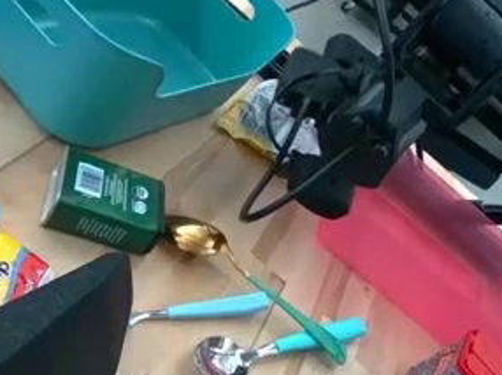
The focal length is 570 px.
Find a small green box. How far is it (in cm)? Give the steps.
Position in the image: (106, 202)
Edges: (50, 184), (162, 219)
Size in pixels = sqrt((162 - 50)^2 + (219 - 184)^2) = 117 px
Actual size: about 8.3 cm
Distance from the camera = focal length * actual size / size in pixels = 570 * 8.3 / 117 = 40.4 cm
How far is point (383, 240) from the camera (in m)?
0.554
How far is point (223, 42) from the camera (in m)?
0.640
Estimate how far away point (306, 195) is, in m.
0.493
